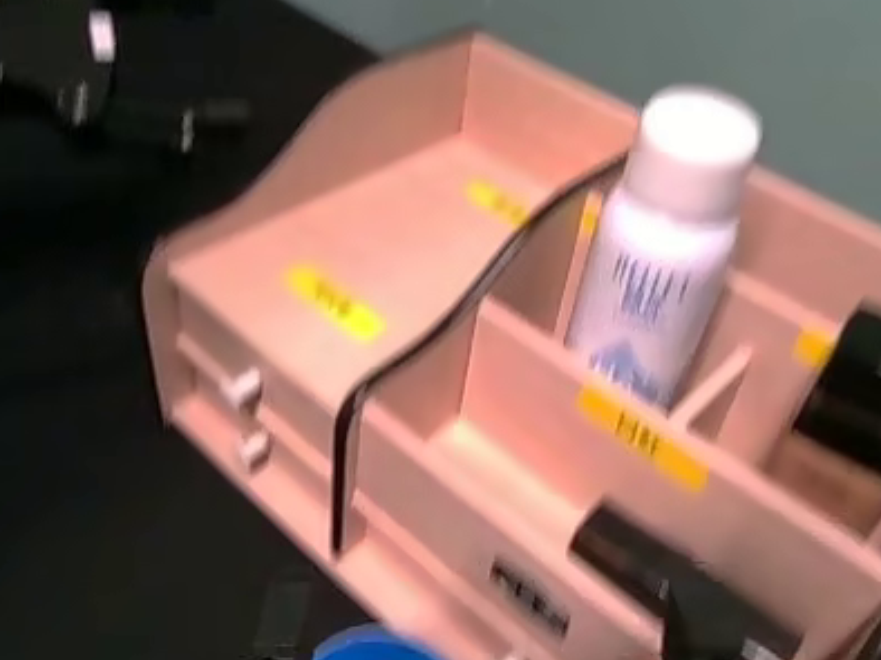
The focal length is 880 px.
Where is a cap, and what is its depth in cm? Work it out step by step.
Location: (694, 146)
Endpoints: (638, 132), (747, 171)
Span in the image = √((747 - 638)² + (171 - 132)²) = 116 px
True span ≈ 3.3 cm
Distance = focal length × true span / span in the image = 880 × 3.3 / 116 = 25.0 cm
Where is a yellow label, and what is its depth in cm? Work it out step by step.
Location: (616, 419)
Endpoints: (580, 392), (705, 482)
Span in the image = √((705 - 580)² + (482 - 392)²) = 154 px
True span ≈ 4.9 cm
Distance = focal length × true span / span in the image = 880 × 4.9 / 154 = 28.0 cm
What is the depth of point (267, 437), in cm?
35.6
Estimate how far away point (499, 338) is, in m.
0.313
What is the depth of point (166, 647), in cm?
31.4
